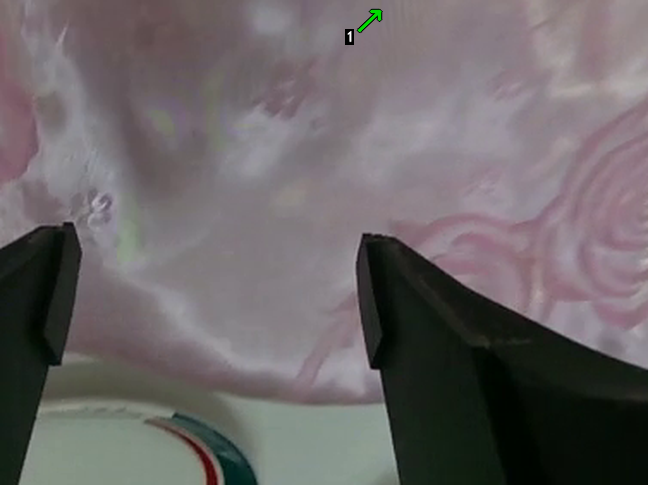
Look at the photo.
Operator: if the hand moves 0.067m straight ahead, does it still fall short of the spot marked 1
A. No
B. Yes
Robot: B. Yes
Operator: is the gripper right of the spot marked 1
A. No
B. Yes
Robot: A. No
